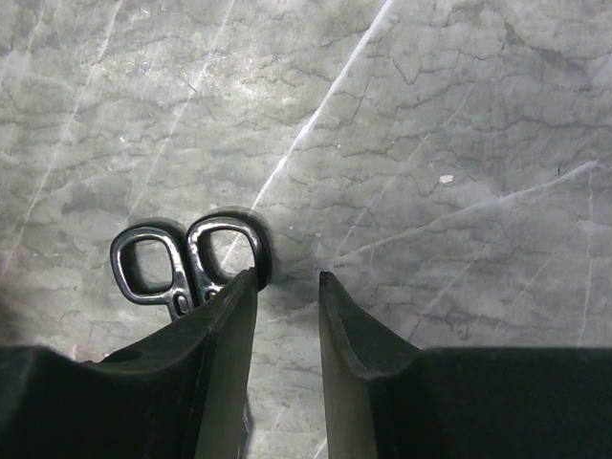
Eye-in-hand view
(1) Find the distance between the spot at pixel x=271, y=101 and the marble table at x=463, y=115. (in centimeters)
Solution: 6.4 centimetres
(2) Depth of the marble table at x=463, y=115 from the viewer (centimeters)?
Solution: 13.5 centimetres
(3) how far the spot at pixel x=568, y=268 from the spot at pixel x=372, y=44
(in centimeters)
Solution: 10.2 centimetres
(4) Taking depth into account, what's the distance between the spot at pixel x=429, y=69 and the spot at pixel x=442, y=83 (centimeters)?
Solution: 0.6 centimetres
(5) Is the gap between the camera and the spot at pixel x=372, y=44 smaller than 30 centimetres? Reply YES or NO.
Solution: YES
